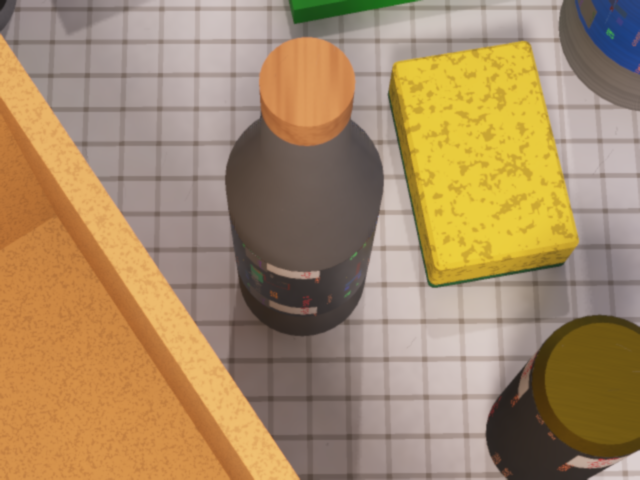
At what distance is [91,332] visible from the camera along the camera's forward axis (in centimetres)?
63.3

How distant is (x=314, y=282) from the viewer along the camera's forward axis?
1.785ft

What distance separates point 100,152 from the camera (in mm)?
662

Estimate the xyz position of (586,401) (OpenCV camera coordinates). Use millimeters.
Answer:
(97, 59, 496)

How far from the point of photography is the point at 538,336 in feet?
2.100

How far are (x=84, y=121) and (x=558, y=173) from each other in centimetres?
22.9

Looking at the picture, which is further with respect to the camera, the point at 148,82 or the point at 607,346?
the point at 148,82

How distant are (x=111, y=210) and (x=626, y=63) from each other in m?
0.302

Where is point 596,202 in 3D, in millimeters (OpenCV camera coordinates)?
(133, -18, 660)

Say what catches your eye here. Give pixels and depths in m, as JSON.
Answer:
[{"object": "can", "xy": [571, 404], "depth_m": 0.496}, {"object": "bottle", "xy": [304, 193], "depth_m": 0.476}]

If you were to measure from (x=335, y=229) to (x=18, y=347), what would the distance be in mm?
204

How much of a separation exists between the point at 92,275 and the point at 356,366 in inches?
5.15

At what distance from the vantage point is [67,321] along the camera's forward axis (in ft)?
2.082

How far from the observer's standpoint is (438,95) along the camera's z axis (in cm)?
63.5

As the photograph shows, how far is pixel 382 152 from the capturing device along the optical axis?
665mm

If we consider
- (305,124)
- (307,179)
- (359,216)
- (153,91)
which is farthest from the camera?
(153,91)

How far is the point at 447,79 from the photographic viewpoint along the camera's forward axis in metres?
0.637

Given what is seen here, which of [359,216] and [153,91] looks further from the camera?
[153,91]
